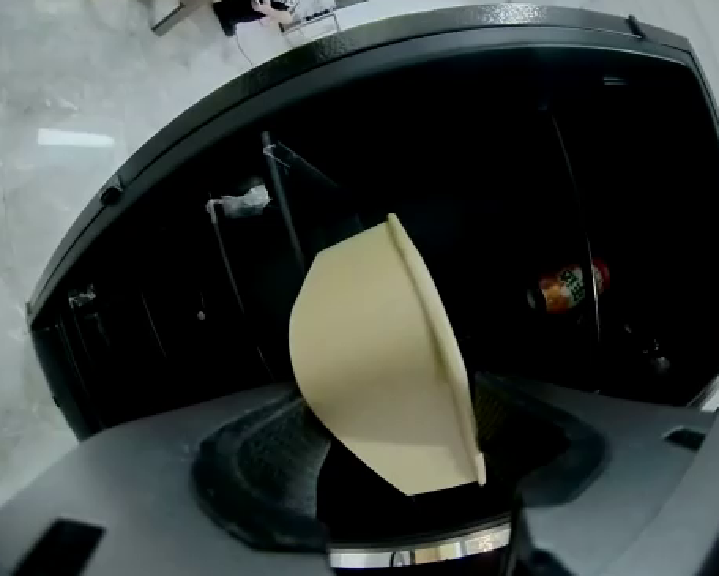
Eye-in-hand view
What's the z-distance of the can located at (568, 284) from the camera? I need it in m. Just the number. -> 0.233
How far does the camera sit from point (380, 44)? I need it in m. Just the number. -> 0.078
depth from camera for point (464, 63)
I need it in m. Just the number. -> 0.079
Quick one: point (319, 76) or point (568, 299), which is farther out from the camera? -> point (568, 299)
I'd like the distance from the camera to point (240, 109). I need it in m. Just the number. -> 0.095
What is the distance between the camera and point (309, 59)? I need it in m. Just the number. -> 0.084
